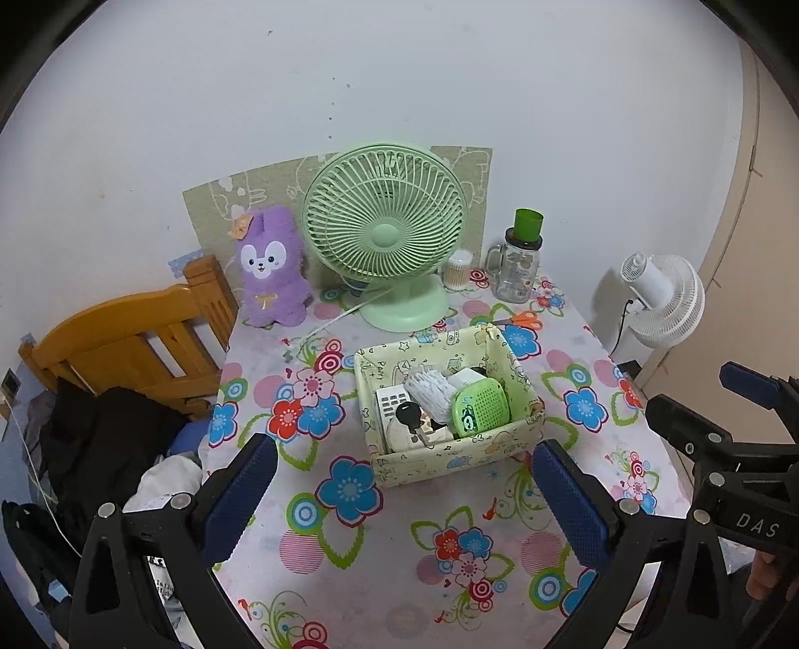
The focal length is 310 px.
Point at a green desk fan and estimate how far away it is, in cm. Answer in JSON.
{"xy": [384, 210], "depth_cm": 33.8}
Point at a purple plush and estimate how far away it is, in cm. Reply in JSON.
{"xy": [270, 248], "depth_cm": 48.3}
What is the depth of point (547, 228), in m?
0.642
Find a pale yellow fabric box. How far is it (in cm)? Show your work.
Pixel: (381, 366)
Edges: (433, 332), (465, 468)
Size in pixels = √((465 − 433)² + (468 − 332)²) = 140 px
Physical size ≈ 17.6 cm
Distance from the camera = focal length × physical size ÷ size in pixels = 310 × 17.6 ÷ 140 = 39.0 cm
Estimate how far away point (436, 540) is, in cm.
30.9
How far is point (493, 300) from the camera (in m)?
0.603
